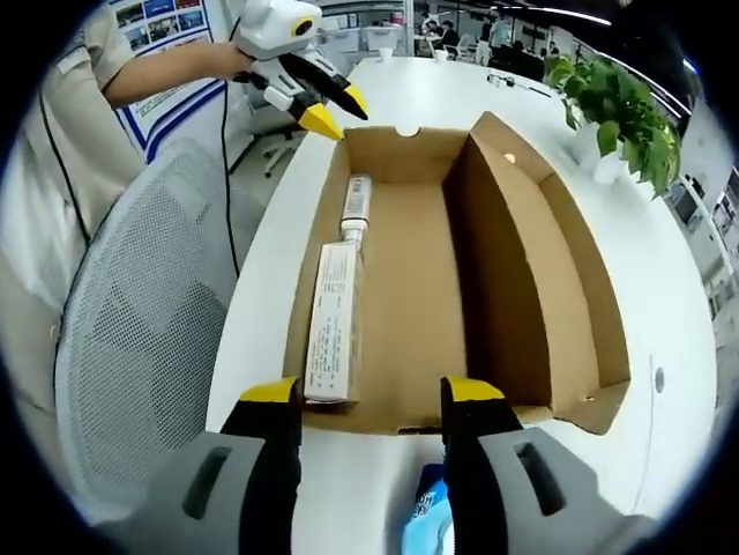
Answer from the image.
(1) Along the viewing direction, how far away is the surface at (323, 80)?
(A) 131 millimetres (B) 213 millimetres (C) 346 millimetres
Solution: B
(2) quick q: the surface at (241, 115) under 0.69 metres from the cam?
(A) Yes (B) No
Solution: B
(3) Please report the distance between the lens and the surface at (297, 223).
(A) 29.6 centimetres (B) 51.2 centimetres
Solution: A
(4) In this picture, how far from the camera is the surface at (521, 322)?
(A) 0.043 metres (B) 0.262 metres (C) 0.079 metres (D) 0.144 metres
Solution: D
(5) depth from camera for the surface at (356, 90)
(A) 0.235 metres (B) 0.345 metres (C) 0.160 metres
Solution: A
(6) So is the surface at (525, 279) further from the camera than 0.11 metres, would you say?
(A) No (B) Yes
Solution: B
